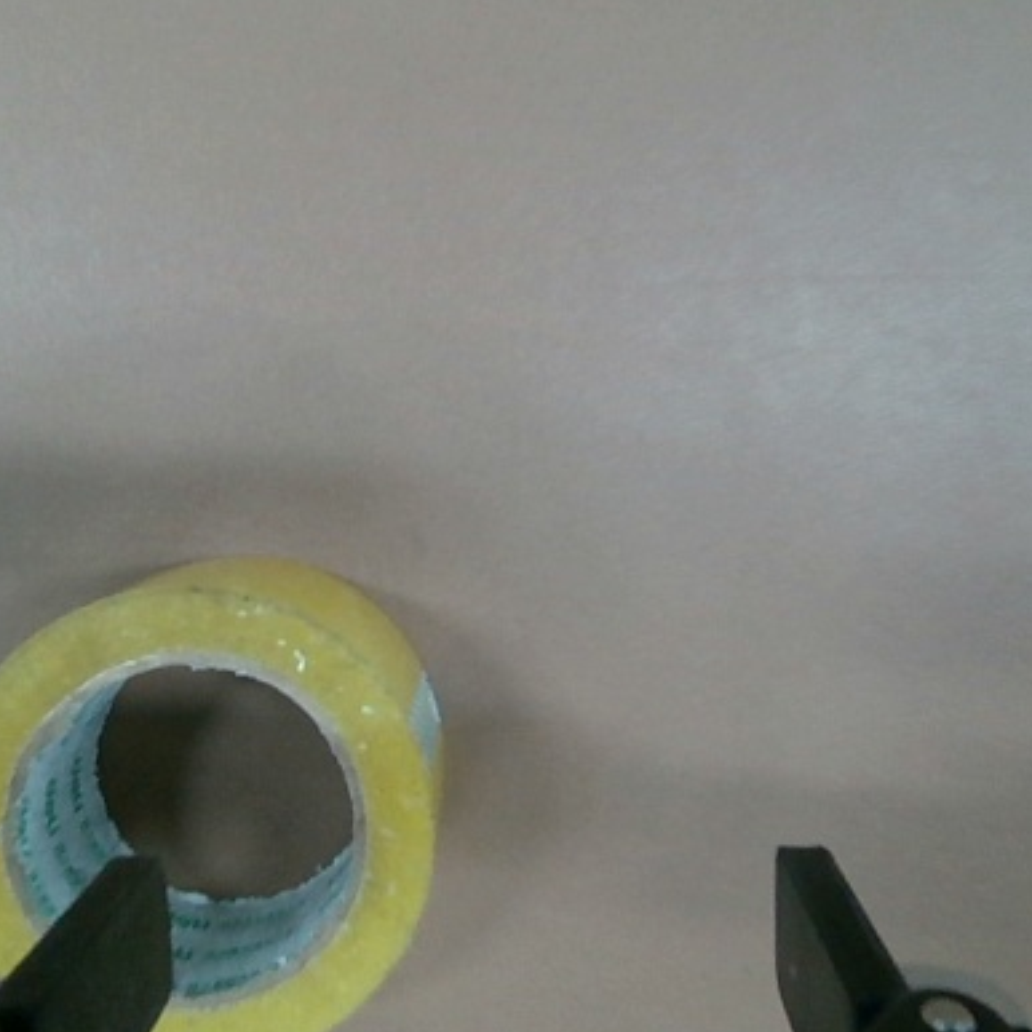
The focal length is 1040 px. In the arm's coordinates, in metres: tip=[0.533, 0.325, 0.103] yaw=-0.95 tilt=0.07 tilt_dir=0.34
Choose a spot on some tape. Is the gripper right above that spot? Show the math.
Tape: at (193, 808)
Spot straight below the gripper: (488, 707)
Error right in the picture ~ -0.074 m
Error up in the picture ~ -0.023 m
Picture right, in the arm's axes = (cos(yaw), sin(yaw)) = (cos(-0.95), sin(-0.95)) = (0.582, -0.813)
Picture up, in the arm's axes = (-sin(yaw), cos(yaw)) = (0.813, 0.582)
Move = error right * picture right + error up * picture up = -0.074 * (0.582, -0.813) + (-0.023) * (0.813, 0.582) = (-0.062, 0.047) m
New position = tip + move = (0.533, 0.325) + (-0.062, 0.047) = (0.471, 0.372) m
Distance to move = sqrt((-0.062)**2 + 0.047**2) = 0.078 m
Lined up (within 0.02 m)? 0.078 >= 0.02, so no
